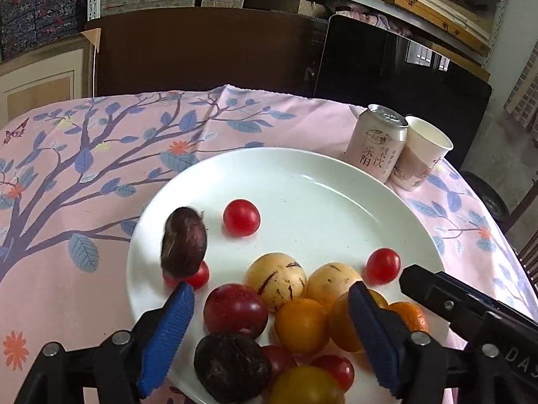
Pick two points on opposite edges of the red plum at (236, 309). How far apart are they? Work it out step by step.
True size ≈ 3.7 cm
Edges: (204, 305), (268, 314)
Apparent size = √((268 - 204)² + (314 - 305)²) = 65 px
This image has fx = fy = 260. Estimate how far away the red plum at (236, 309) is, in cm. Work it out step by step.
Distance from the camera = focal length · true size / apparent size = 260 · 3.7 / 65 = 14.8 cm
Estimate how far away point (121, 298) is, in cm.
16.7
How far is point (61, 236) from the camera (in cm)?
18.5
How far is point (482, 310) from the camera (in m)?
0.085
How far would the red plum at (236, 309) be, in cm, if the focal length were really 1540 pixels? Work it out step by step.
Distance from the camera = focal length · true size / apparent size = 1540 · 3.7 / 65 = 87.7 cm
